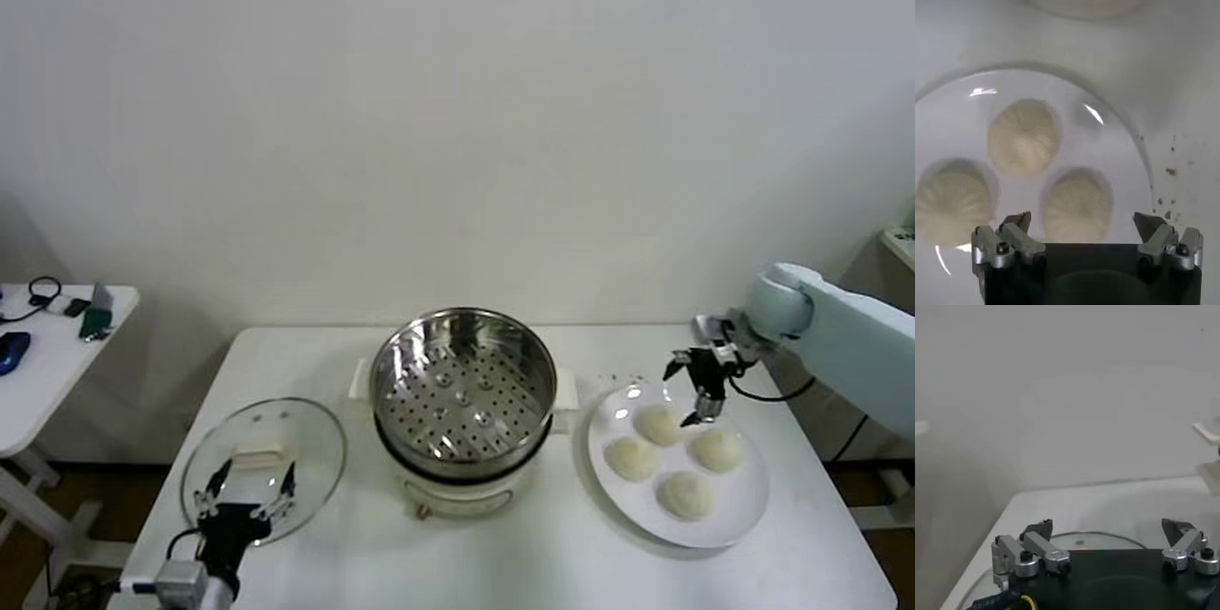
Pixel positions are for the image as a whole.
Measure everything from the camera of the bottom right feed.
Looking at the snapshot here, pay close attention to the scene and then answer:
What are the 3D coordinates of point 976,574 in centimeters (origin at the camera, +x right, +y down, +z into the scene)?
(-13.7, 17.6, 42.1)

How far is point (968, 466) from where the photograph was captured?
0.693 metres

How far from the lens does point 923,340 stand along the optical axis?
60.5cm

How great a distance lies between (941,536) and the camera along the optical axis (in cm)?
77.3

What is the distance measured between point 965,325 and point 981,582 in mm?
495

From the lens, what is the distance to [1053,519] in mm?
539

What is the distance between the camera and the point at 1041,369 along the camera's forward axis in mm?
594

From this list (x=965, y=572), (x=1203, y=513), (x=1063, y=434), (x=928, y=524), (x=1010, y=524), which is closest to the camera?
(x=965, y=572)

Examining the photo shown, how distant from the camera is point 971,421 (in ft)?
2.140

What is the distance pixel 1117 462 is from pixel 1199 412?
21.6 cm

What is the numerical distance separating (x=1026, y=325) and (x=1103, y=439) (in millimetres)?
289

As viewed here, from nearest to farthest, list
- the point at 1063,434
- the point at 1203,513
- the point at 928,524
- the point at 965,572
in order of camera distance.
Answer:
the point at 965,572, the point at 1203,513, the point at 1063,434, the point at 928,524

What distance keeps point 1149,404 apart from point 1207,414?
13.5 centimetres

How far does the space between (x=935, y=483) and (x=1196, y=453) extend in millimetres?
649

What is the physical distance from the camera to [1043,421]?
0.633 meters

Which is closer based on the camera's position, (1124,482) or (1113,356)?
(1113,356)

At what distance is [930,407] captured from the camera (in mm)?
653

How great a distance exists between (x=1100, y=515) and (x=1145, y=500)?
0.342ft

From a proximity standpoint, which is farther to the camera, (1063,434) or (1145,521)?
(1063,434)

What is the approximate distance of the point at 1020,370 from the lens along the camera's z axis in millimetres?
600

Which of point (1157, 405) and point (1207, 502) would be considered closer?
point (1207, 502)

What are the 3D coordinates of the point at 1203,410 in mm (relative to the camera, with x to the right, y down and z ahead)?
(305, -105, 580)

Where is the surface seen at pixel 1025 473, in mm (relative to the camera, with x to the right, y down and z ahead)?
(-101, 40, 682)
